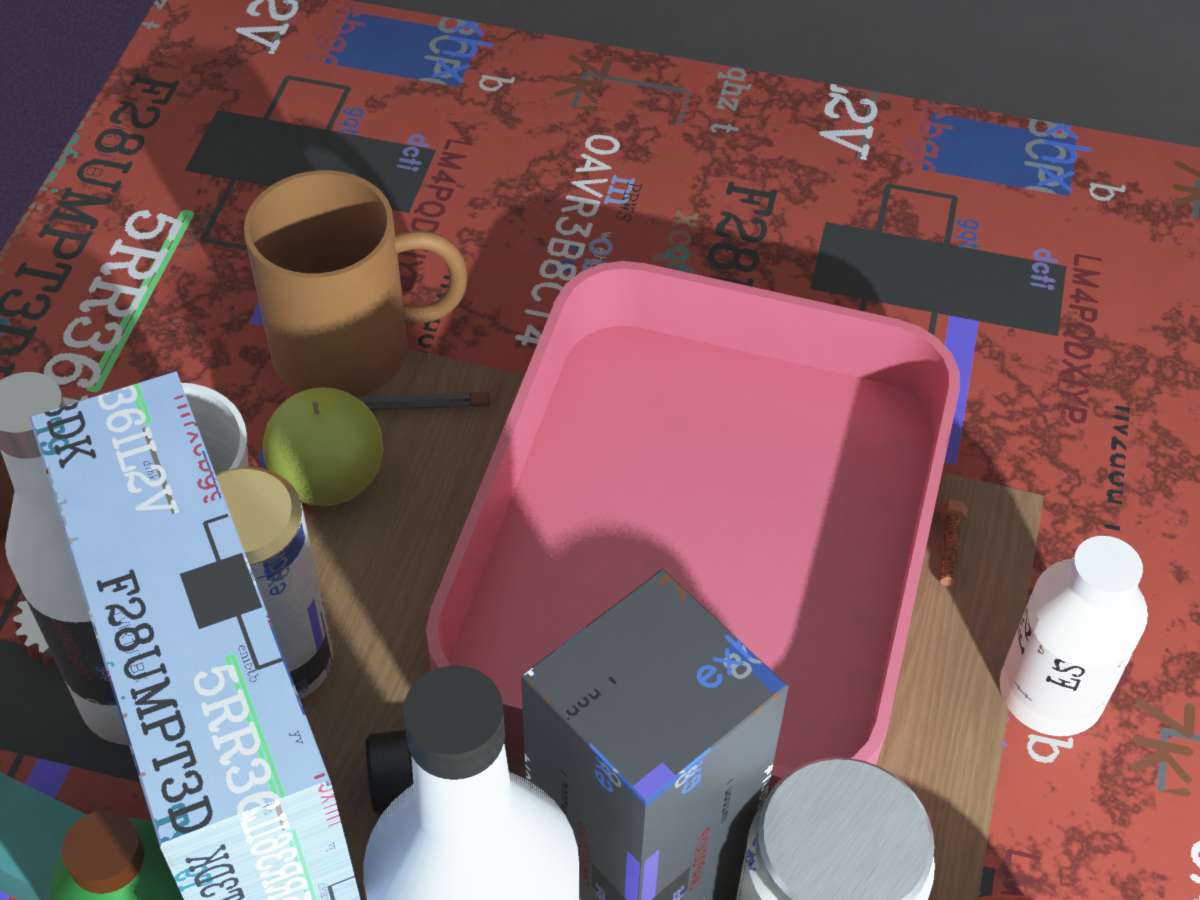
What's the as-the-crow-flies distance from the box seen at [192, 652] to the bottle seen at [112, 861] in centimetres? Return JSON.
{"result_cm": 17.3}
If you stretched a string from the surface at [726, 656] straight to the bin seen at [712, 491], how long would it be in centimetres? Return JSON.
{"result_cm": 29.2}
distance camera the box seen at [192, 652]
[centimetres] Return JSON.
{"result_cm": 56.5}
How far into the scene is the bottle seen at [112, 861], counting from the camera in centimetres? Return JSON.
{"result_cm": 69.4}
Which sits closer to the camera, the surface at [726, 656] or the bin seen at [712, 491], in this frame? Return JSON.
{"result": "surface at [726, 656]"}
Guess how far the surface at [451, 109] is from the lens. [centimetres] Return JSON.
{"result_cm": 111.9}
